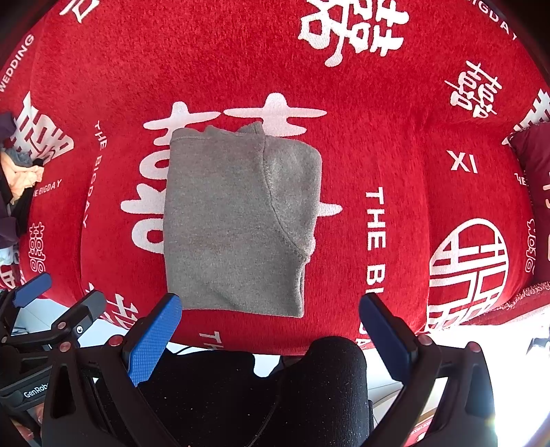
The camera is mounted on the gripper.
Query: How far does the camera sit from point <218, 84>? Round it. Tell me briefly.
Result: Looks like 30 centimeters.
Query: Pick the nearer of point <286, 343> and point <250, 251>. Tell me briefly.
Result: Point <250, 251> is closest.
Query: Need depth of point <378, 272> from the camera. Round it. Tell me briefly.
Result: I'd say 30 centimeters.
Query: If you measured straight from point <177, 79> to point <401, 285> with a ruler, what would you get? Round it. Tell me briefly.
Result: About 53 centimeters.
Query: Estimate the camera's range to point <177, 79>. Round it. Tell me briefly.
Result: Somewhere near 28 centimeters.
